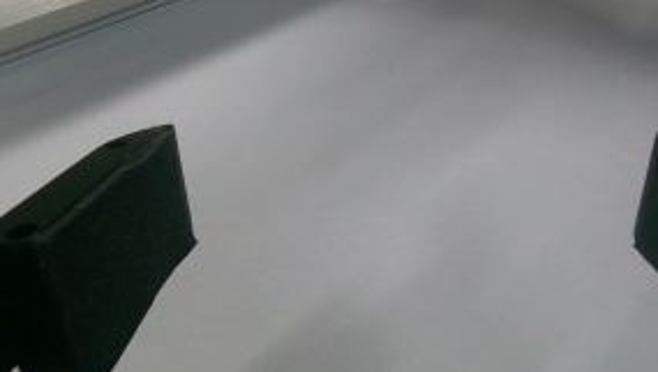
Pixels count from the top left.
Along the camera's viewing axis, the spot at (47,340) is 6.9 cm out.
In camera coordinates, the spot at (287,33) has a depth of 22.7 cm.
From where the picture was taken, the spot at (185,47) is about 21.8 cm away.
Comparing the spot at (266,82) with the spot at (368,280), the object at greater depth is the spot at (266,82).
